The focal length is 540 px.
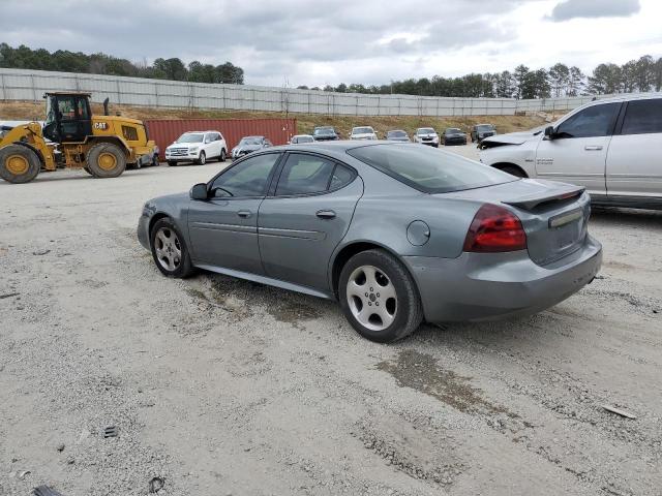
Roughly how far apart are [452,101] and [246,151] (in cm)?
5446

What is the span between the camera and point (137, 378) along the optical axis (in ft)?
11.6

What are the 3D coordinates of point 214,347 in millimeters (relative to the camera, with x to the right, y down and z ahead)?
(-864, 741, 3990)

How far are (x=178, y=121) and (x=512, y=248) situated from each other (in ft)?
102

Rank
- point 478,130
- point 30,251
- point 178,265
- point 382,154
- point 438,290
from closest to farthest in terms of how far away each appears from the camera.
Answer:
point 438,290 → point 382,154 → point 178,265 → point 30,251 → point 478,130

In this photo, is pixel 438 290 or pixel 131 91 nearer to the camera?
pixel 438 290

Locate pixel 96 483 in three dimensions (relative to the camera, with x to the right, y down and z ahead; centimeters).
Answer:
(-110, 110, 252)

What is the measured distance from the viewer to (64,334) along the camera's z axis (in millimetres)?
4316

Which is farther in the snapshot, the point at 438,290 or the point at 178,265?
the point at 178,265

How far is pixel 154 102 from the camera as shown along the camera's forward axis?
5144cm

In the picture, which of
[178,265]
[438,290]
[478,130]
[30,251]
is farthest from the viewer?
[478,130]

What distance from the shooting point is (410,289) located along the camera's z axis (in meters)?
3.61

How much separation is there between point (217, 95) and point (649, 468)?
56.9m

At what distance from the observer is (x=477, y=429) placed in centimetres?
284

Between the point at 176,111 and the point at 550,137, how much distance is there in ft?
161

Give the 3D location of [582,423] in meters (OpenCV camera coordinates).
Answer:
(1.34, 0.93, 2.86)

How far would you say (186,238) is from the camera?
17.6 ft

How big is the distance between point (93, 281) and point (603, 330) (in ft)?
16.1

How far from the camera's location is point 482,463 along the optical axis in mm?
2564

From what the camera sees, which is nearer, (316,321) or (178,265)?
(316,321)

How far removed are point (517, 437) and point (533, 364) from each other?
0.89 m

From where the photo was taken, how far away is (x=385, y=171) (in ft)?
13.1

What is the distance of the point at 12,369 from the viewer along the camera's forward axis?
3707mm
